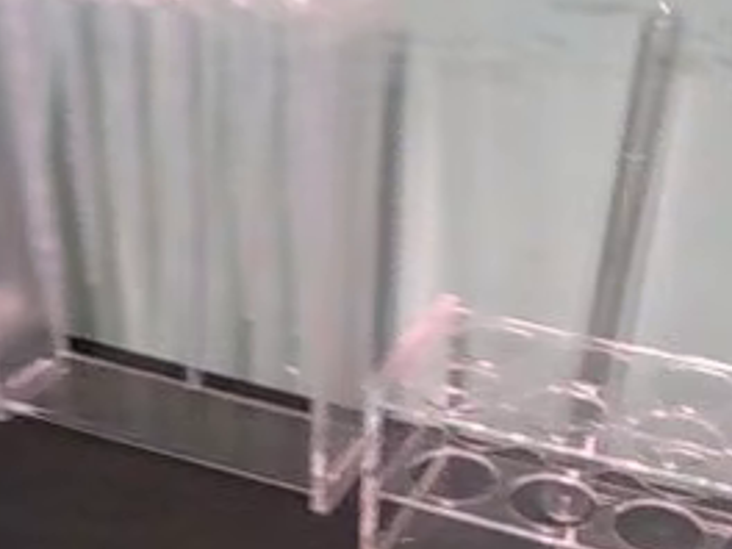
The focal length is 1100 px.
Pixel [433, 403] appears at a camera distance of 16.5 in.
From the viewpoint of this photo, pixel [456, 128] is 16.0 in away.
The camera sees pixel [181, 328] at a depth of 19.6 in.
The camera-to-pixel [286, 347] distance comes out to 18.8 in.
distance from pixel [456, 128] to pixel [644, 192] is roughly 2.9 in
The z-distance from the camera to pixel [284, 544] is 15.1 in.
